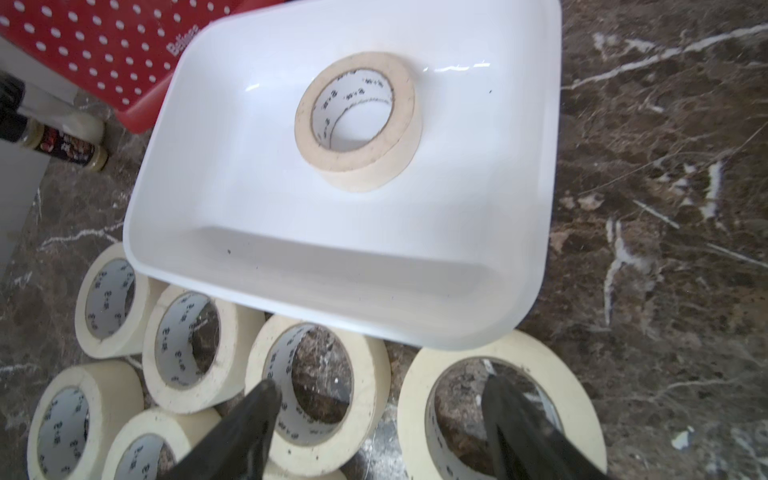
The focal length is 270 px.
To face the end roll seen at (419, 399) head-on, the hand should translate 0.9 inches right and 3.2 inches down.
From where the picture was taken, the end roll seen at (419, 399) is about 7.0 inches away.
